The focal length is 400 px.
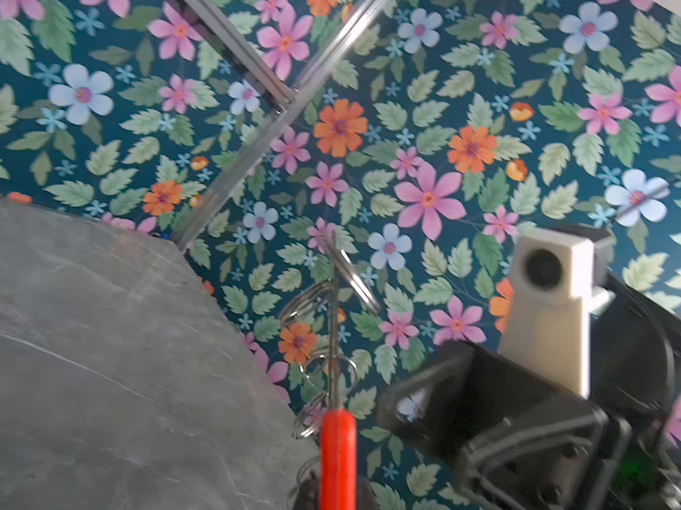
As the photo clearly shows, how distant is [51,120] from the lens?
23.79 inches

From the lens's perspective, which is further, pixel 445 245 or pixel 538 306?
pixel 445 245

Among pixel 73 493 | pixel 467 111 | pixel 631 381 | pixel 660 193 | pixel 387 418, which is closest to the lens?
pixel 387 418

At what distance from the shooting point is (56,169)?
65.4cm

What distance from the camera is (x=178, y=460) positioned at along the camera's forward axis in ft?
1.56

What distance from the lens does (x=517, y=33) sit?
30.56 inches

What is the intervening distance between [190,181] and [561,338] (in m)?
0.82

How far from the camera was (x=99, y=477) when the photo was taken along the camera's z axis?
1.278 ft

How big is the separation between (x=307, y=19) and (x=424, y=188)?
15.15 inches

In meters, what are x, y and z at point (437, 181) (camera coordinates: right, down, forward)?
(0.187, -0.132, 0.792)

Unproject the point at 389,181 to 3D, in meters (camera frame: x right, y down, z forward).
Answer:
(0.099, -0.138, 0.826)

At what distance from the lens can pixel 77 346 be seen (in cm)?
49.2

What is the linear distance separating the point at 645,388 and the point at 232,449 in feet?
1.64

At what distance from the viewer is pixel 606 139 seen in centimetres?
69.7

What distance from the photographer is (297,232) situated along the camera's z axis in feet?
2.90

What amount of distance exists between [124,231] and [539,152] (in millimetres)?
789

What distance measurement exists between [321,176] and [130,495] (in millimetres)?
641

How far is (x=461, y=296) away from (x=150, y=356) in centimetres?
53.3

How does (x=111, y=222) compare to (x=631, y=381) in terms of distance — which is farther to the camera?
(x=111, y=222)

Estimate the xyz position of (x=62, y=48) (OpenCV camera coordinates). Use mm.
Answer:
(-380, -264, 560)

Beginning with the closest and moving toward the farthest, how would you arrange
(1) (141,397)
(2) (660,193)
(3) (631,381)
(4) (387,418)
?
(4) (387,418) < (3) (631,381) < (1) (141,397) < (2) (660,193)

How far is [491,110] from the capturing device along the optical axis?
2.535 feet

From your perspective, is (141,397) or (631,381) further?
(141,397)
